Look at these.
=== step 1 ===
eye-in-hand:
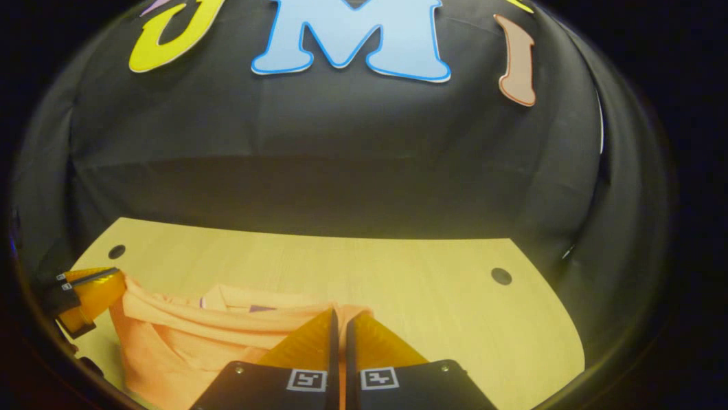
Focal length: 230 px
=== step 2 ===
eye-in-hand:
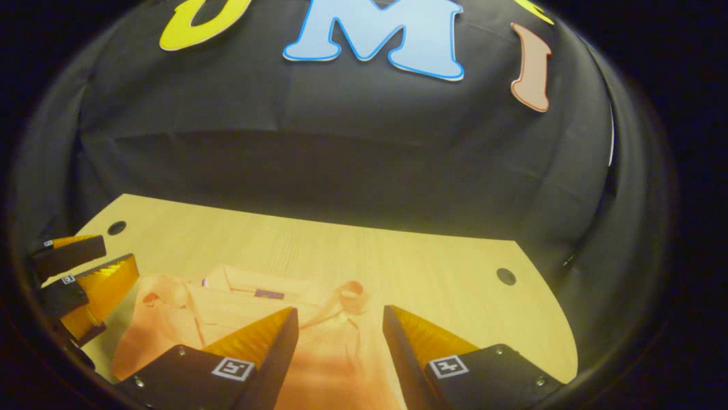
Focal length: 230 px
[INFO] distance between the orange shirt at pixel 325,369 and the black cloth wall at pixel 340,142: 38.8 cm
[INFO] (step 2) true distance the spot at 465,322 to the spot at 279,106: 51.0 cm
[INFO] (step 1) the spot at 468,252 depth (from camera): 44.4 cm
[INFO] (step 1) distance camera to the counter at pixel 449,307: 30.2 cm
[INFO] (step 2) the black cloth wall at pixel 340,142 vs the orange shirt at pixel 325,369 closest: The orange shirt
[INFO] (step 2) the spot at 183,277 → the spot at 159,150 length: 36.0 cm
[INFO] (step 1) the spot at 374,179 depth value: 40.8 cm
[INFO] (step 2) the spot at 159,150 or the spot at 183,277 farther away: The spot at 159,150
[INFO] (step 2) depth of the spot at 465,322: 25.9 cm
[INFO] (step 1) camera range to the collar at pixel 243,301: 25.0 cm
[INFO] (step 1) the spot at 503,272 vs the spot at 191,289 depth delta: 14.4 cm
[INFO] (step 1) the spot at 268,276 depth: 31.3 cm
